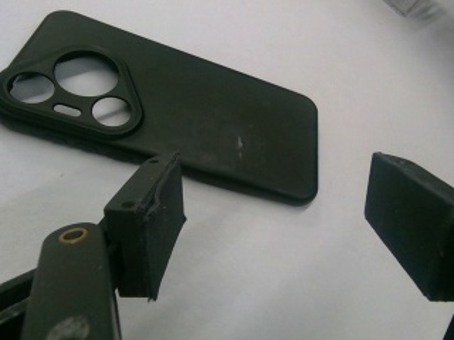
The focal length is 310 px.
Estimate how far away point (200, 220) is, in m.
0.151
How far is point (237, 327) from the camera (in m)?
0.136
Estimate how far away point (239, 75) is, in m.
0.189
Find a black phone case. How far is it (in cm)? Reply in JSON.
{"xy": [213, 115], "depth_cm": 16.9}
